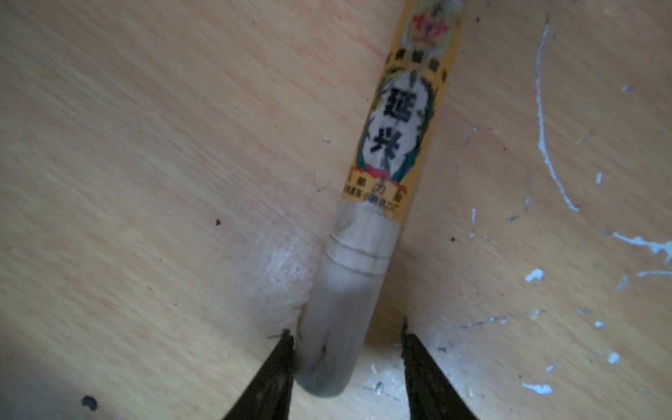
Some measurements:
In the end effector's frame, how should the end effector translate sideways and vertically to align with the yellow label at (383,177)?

Move the gripper 1.3 centimeters to the right and 6.2 centimeters up.

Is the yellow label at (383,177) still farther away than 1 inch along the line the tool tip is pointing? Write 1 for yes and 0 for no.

0

